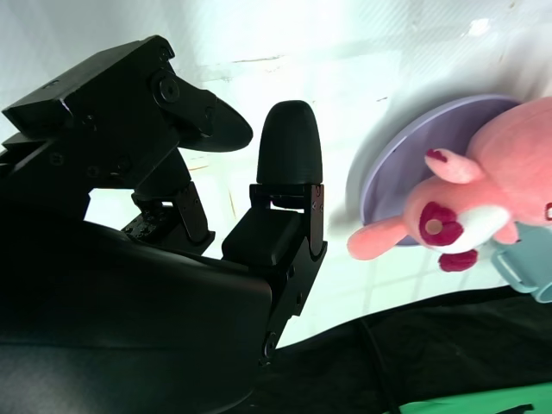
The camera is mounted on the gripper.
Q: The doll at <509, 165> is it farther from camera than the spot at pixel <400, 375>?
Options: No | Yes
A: No
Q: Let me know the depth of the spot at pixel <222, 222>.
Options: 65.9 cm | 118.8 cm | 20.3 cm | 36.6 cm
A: 36.6 cm
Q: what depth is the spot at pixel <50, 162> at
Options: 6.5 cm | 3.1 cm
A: 6.5 cm
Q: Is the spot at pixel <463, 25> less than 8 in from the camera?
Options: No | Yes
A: No
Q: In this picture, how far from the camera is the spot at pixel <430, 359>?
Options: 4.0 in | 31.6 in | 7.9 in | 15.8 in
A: 31.6 in
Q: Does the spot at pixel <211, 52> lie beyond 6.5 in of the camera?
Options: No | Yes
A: Yes
